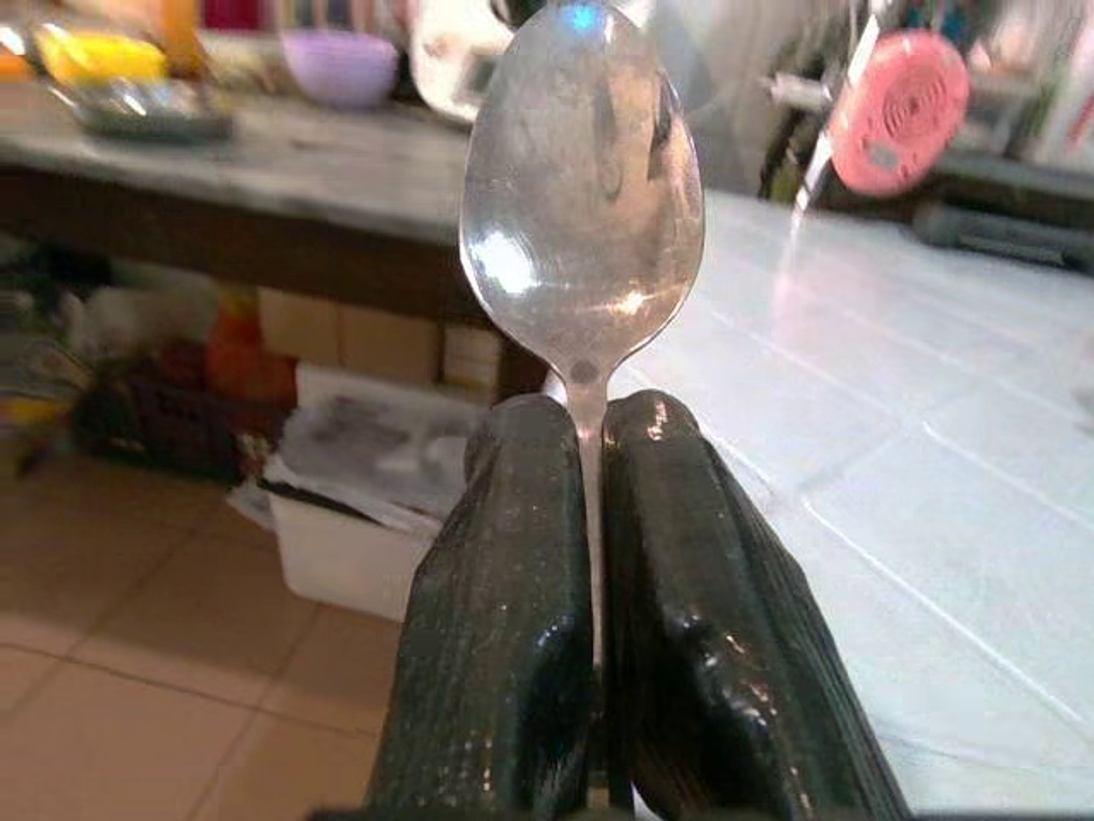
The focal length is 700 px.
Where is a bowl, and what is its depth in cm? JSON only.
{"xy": [344, 69], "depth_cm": 87.6}
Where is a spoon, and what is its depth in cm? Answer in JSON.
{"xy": [583, 189], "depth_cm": 11.8}
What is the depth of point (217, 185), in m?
0.546
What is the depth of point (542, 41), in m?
0.118
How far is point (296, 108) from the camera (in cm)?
87.8
